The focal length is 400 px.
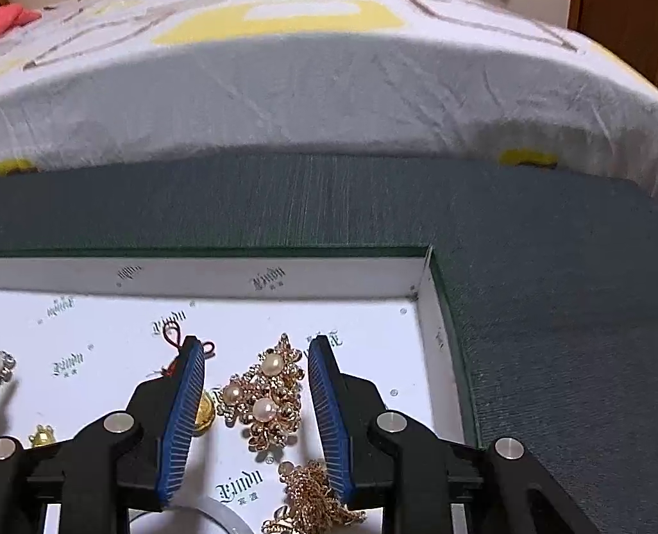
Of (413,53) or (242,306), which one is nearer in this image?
(242,306)

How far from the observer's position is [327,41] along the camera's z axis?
29.8 centimetres

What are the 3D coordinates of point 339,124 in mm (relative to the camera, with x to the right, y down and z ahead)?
(12, -124, 332)

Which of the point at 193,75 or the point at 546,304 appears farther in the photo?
the point at 193,75

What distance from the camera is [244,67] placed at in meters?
0.308

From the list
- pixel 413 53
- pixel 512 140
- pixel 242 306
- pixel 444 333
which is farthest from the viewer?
pixel 512 140

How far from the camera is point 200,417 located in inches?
5.90

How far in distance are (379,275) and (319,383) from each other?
91 mm

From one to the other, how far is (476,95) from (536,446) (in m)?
0.287

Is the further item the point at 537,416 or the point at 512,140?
the point at 512,140

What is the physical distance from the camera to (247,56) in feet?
0.996

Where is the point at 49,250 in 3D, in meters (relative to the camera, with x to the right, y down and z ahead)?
(-0.151, -0.008, 0.176)

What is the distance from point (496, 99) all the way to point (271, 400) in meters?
0.318

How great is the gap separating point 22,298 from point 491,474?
253mm

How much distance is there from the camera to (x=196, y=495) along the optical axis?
0.412 feet

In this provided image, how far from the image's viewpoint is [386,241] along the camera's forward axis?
253 millimetres

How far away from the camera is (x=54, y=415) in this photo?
14.4 cm

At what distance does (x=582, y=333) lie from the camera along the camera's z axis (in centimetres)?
19.4

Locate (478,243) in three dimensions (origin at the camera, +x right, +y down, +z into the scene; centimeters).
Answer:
(9.9, -1.5, 24.8)

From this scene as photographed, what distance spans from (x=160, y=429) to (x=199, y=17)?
0.495 metres

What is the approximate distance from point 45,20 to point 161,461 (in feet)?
4.753

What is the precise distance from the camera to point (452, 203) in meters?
0.281

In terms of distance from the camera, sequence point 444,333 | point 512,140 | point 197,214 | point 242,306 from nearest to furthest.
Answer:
point 444,333, point 242,306, point 197,214, point 512,140
